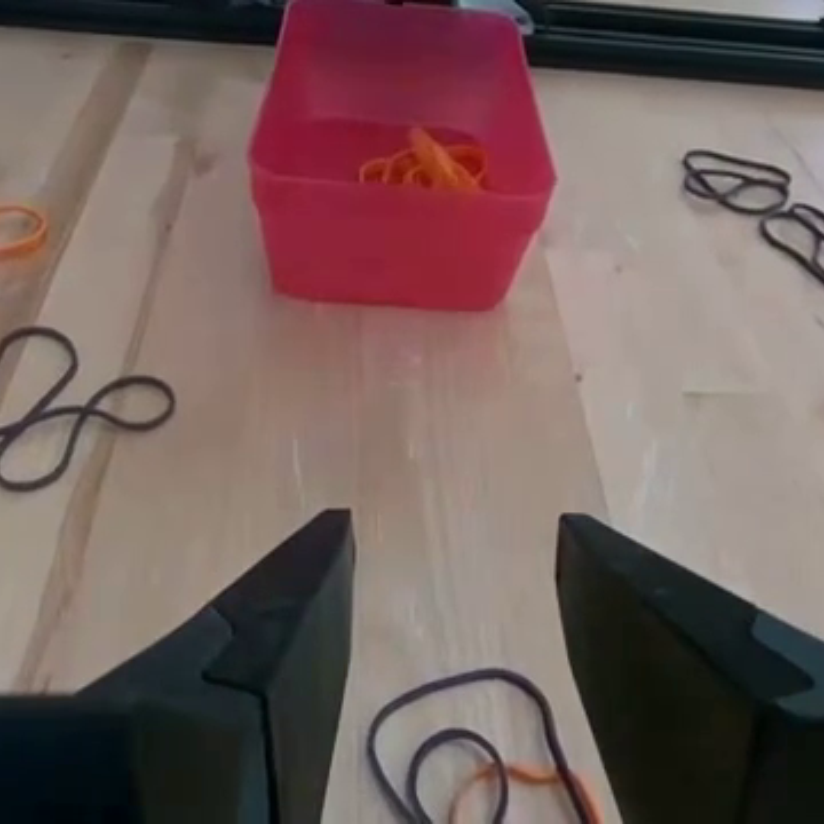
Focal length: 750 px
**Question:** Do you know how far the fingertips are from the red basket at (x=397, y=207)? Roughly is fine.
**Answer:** Estimated at 22 centimetres.

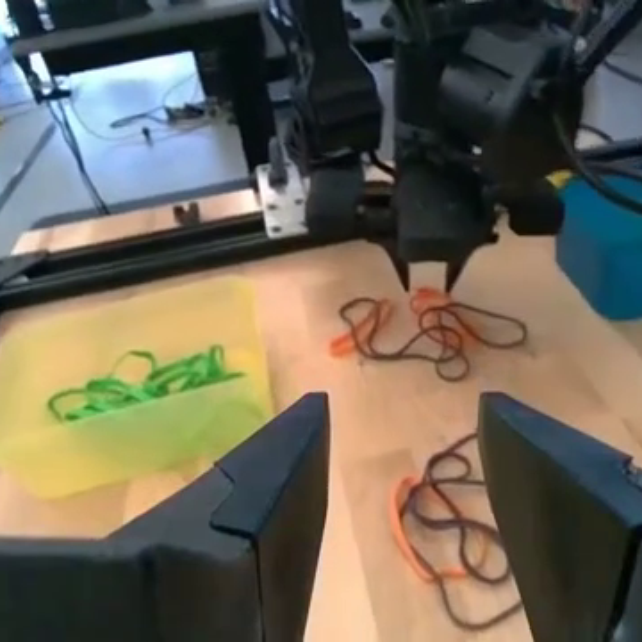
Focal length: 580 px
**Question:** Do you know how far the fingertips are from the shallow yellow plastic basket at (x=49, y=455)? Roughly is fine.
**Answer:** Estimated at 32 centimetres.

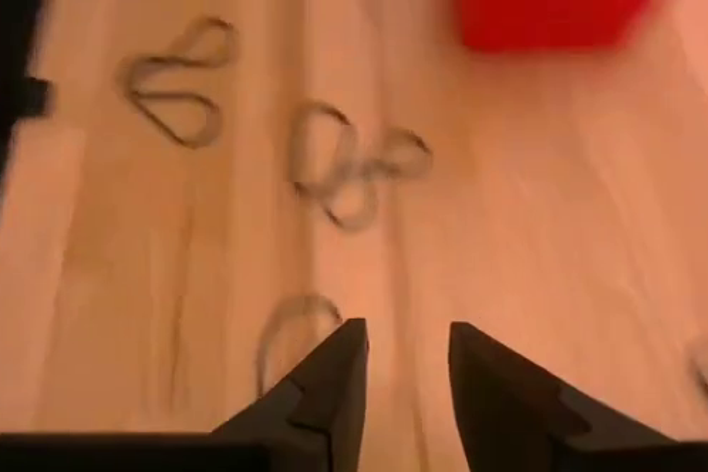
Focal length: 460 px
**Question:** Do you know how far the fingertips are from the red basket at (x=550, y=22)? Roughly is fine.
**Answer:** Estimated at 24 centimetres.

